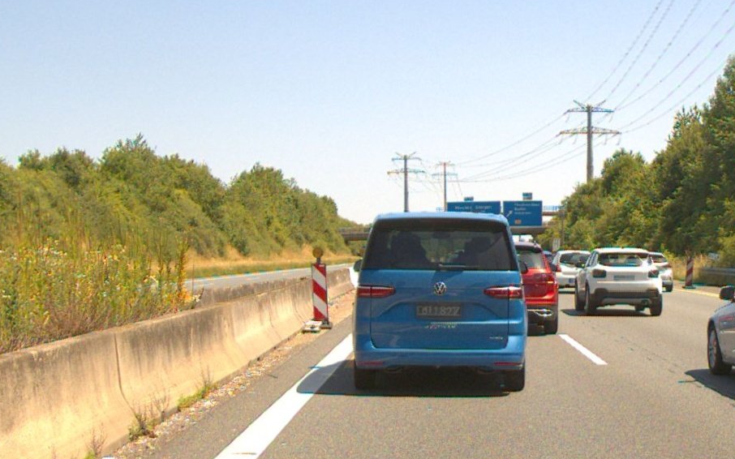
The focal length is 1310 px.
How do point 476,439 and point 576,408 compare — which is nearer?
point 476,439

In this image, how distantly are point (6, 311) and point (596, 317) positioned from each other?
20707 millimetres

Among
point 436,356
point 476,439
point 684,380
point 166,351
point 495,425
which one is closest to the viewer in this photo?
point 476,439

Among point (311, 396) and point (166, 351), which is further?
point (311, 396)

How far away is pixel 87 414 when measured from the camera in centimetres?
960

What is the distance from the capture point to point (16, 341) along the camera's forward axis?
9.54 meters

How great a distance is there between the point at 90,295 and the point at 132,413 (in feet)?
6.82

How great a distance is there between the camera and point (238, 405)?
41.8ft

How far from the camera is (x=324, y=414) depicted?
12020mm

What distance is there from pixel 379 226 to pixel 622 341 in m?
8.65

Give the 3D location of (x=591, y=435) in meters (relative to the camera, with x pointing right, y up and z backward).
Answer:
(1.84, -1.62, -10.71)

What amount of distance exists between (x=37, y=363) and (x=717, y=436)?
5387 millimetres

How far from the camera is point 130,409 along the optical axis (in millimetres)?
10721

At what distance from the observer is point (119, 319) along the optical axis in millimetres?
11990

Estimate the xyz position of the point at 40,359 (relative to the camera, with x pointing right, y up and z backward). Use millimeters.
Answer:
(-2107, -805, -8662)

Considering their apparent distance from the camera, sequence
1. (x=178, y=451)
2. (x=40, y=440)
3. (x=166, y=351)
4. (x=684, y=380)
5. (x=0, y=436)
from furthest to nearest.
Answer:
(x=684, y=380)
(x=166, y=351)
(x=178, y=451)
(x=40, y=440)
(x=0, y=436)

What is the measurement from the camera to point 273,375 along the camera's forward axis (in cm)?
1583

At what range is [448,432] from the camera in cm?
1090

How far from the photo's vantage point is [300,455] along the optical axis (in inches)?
382

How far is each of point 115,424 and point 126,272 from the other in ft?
11.0

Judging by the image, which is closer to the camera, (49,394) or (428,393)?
(49,394)

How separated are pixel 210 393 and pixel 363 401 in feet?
5.26

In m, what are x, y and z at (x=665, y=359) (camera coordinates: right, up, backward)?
(4.15, -1.73, -18.00)
